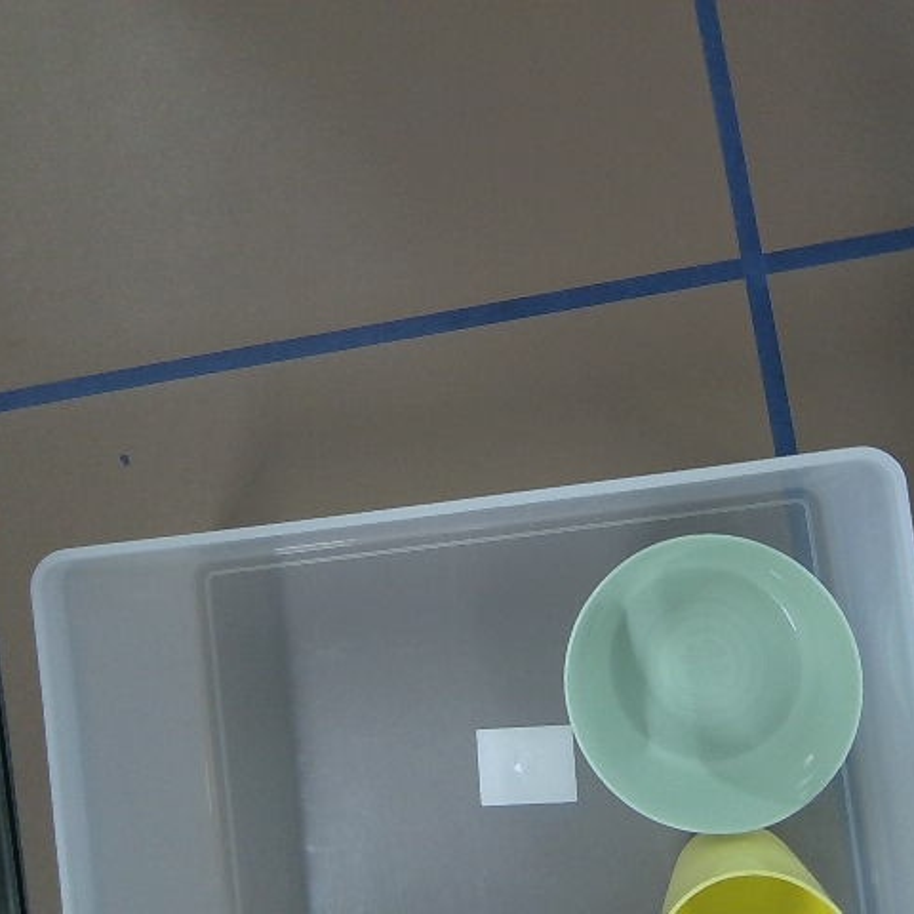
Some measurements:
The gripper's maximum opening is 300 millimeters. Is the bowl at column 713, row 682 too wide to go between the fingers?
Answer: no
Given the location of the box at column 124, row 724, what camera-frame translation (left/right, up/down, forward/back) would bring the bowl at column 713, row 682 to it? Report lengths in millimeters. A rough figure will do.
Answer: left: 278 millimeters, down: 26 millimeters, forward: 22 millimeters
